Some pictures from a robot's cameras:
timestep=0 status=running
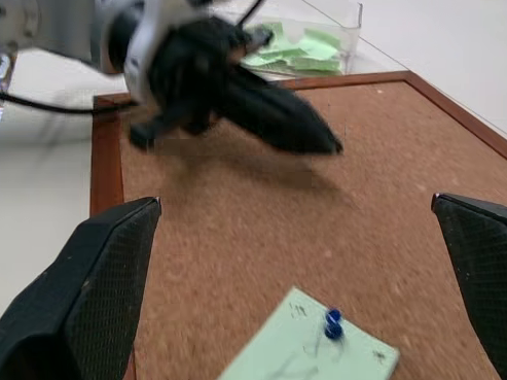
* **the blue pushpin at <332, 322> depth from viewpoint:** 162 millimetres
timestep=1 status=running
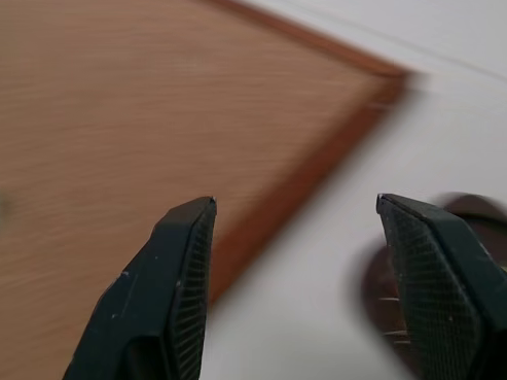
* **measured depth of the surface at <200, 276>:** 79 millimetres
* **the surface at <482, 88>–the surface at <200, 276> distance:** 240 millimetres
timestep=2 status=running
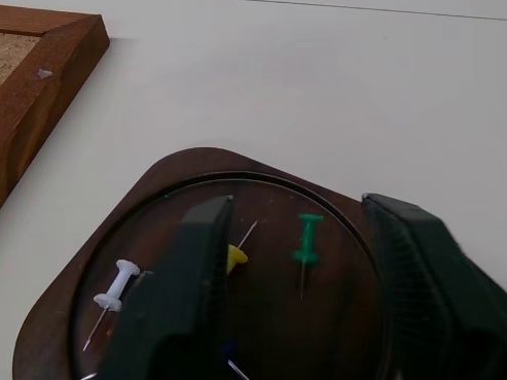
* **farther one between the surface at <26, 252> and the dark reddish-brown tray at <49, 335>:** The surface at <26, 252>
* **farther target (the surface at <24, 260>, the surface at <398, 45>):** The surface at <398, 45>
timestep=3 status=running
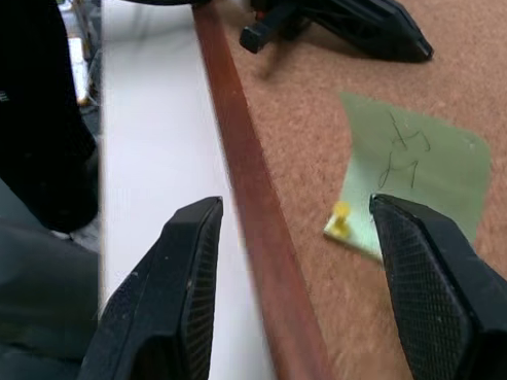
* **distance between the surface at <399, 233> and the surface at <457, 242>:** 18 millimetres
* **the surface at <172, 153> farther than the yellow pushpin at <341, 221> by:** 44 millimetres
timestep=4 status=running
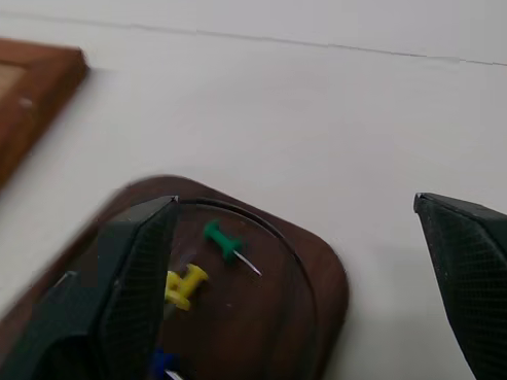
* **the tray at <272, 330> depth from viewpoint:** 117 millimetres
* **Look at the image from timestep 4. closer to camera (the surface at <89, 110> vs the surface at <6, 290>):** The surface at <6, 290>
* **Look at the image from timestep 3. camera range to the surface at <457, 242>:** 73 millimetres
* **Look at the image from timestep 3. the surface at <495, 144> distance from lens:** 182 millimetres
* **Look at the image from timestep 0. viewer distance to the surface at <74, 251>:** 70 millimetres
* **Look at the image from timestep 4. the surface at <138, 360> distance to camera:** 72 millimetres
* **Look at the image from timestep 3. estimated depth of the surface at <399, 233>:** 90 millimetres
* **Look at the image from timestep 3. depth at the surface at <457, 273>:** 66 millimetres
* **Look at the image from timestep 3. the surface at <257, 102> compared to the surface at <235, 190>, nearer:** The surface at <235, 190>
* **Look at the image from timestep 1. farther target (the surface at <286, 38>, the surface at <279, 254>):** The surface at <286, 38>
